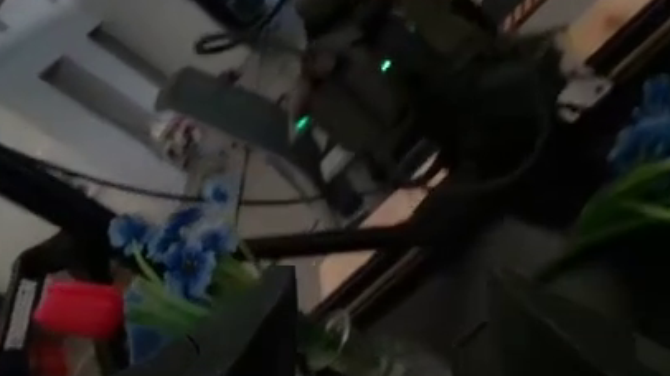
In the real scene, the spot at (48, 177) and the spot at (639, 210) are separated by 521 mm, point to point.
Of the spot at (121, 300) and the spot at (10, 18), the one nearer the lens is the spot at (121, 300).
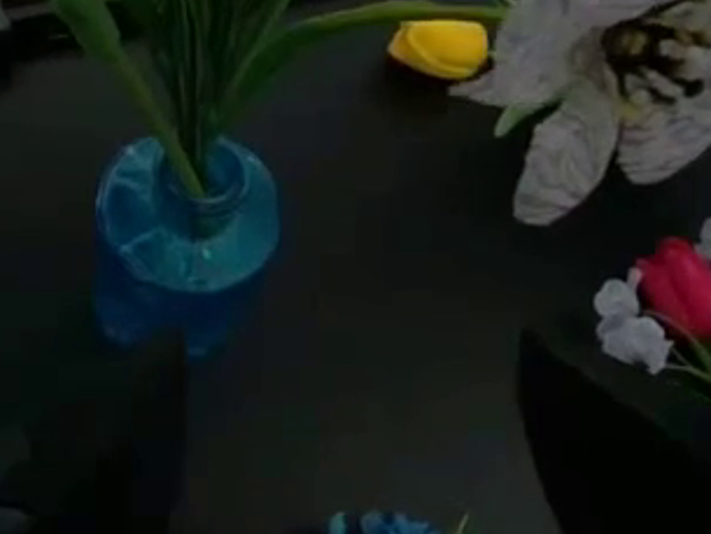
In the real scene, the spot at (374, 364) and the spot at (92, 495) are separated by 269 mm, point to point.
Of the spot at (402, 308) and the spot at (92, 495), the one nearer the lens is the spot at (92, 495).
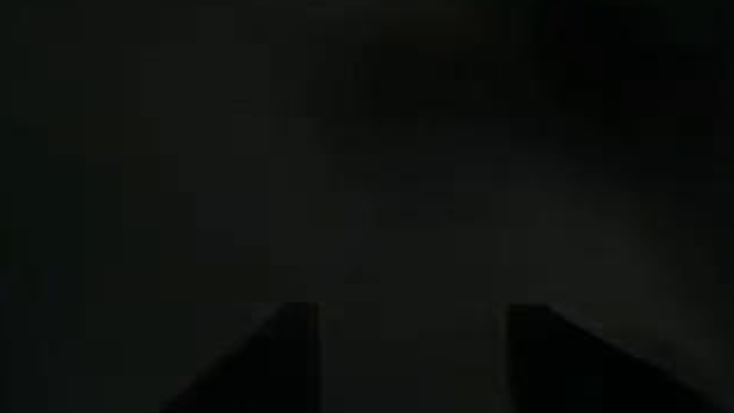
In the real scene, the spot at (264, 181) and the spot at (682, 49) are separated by 94 mm, point to point.
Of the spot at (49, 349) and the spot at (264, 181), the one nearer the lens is the spot at (264, 181).
